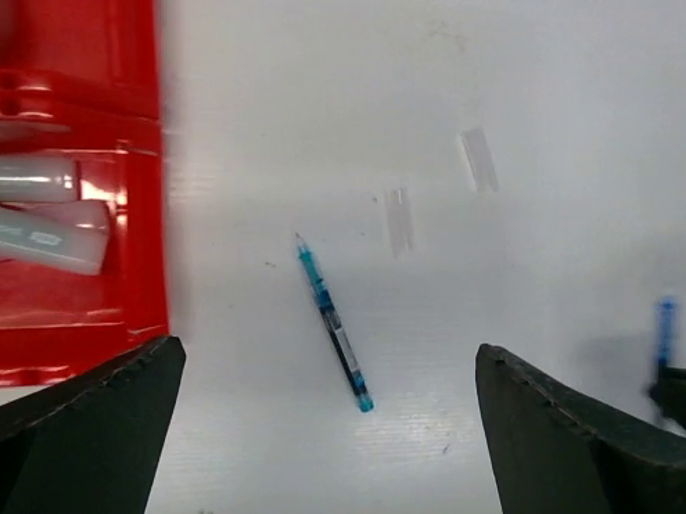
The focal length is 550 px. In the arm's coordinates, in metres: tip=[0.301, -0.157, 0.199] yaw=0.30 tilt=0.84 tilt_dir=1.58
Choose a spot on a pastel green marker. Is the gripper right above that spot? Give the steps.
Pastel green marker: pixel (13, 234)
Going straight down, the gripper lands at: (244, 293)
Offset right in the image ≈ -0.115 m
Offset up in the image ≈ 0.034 m
Image right, in the arm's axes = (cos(yaw), sin(yaw)) = (cos(0.30), sin(0.30)) = (0.955, 0.296)
Image up, in the arm's axes = (-sin(yaw), cos(yaw)) = (-0.296, 0.955)
Move = offset right · image right + offset up · image up = -0.115 · (0.955, 0.296) + 0.034 · (-0.296, 0.955) = (-0.120, -0.002) m
New position = tip + move = (0.301, -0.157) + (-0.120, -0.002) = (0.181, -0.159) m
Distance to move = √((-0.120)² + (-0.002)²) = 0.120 m
Lined up (within 0.02 m)? 0.120 ≥ 0.02, so no
